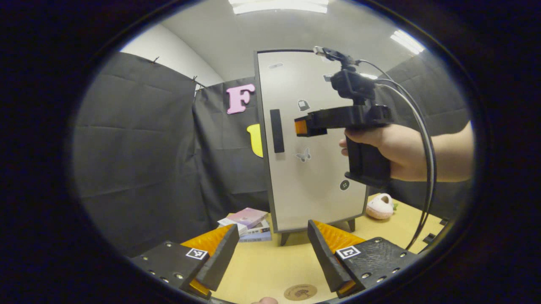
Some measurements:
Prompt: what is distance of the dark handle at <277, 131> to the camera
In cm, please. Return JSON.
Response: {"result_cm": 43.7}

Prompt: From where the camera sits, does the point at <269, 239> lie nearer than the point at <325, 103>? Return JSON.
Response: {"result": false}

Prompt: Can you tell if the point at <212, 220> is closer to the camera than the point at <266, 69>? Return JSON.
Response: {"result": false}

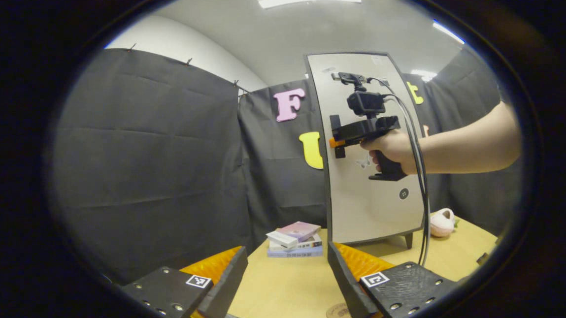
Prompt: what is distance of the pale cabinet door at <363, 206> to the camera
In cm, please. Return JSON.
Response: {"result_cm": 48.2}

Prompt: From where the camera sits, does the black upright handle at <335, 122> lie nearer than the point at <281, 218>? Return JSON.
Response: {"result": true}

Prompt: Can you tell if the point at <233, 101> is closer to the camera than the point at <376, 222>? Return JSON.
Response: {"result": false}

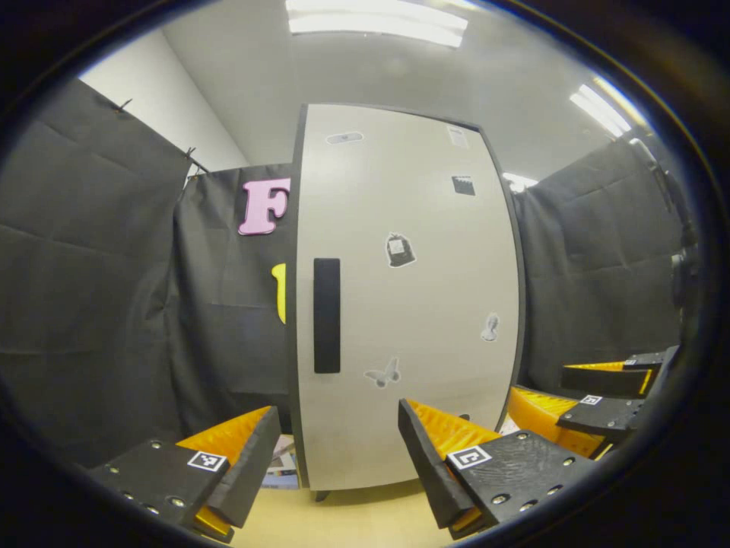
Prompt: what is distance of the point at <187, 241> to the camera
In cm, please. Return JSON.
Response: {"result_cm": 55.9}

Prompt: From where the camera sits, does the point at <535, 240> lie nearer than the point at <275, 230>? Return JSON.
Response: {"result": false}

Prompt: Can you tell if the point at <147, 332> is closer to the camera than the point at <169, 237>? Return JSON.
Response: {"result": true}

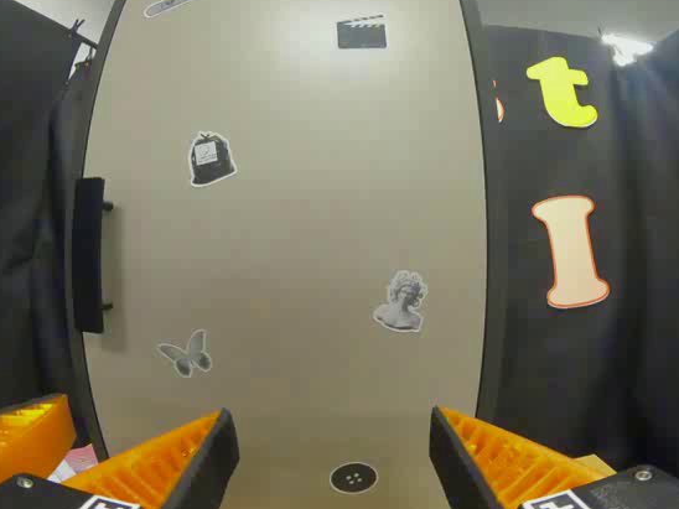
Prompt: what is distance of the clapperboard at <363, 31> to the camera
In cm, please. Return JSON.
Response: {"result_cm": 30.5}

